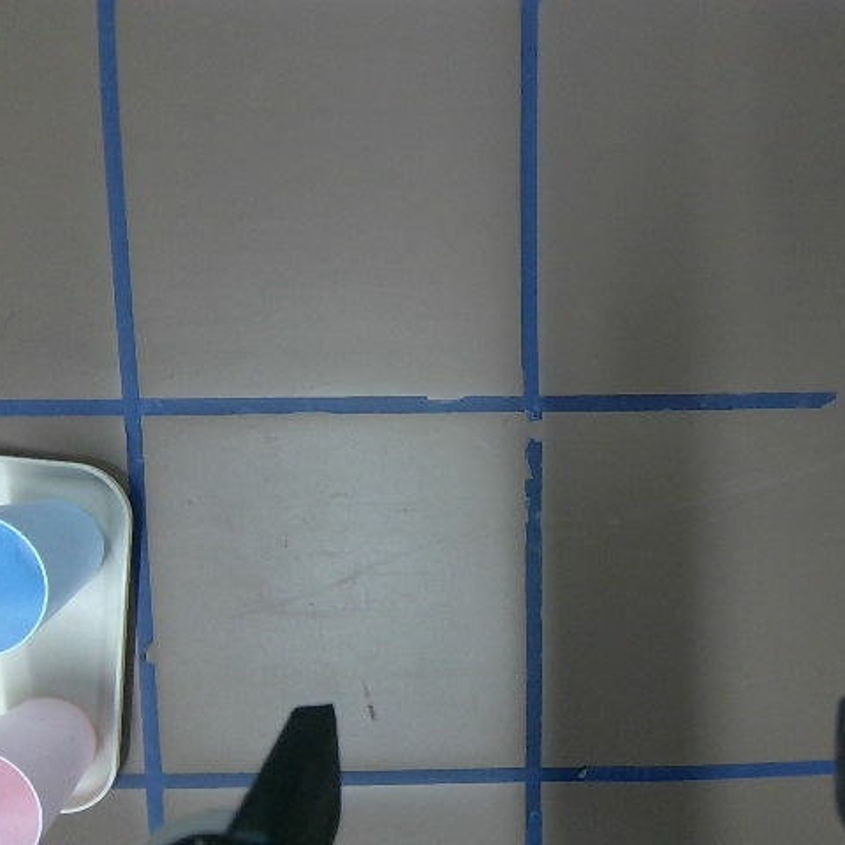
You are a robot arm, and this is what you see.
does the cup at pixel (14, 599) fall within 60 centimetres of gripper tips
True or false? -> True
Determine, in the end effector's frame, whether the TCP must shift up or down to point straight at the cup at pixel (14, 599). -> Down
